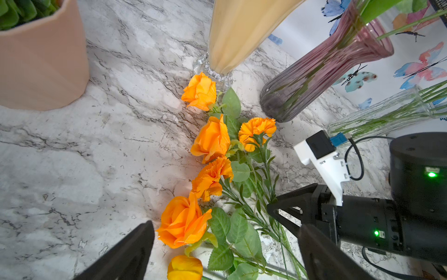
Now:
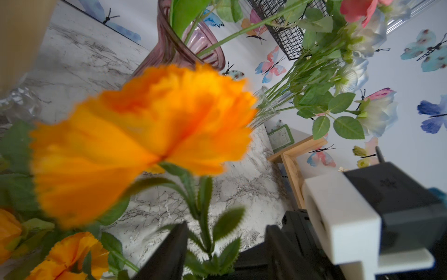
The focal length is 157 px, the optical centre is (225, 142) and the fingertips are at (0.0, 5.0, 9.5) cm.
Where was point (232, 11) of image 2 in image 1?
[414, 1]
